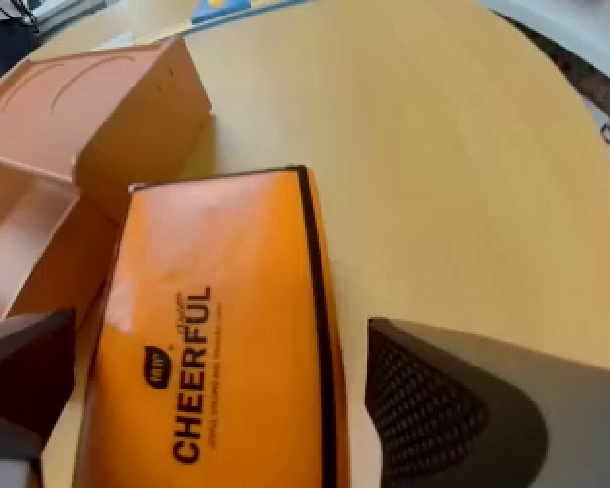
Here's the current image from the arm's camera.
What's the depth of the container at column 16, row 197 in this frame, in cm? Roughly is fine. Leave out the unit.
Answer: 19
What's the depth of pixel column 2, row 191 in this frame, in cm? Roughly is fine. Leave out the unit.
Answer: 20
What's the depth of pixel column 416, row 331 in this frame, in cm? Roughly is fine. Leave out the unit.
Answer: 9
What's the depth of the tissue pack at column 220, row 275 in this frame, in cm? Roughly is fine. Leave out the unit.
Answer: 9
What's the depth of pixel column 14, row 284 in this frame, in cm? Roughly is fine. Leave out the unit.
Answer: 16
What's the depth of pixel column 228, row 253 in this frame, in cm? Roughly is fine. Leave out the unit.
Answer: 9
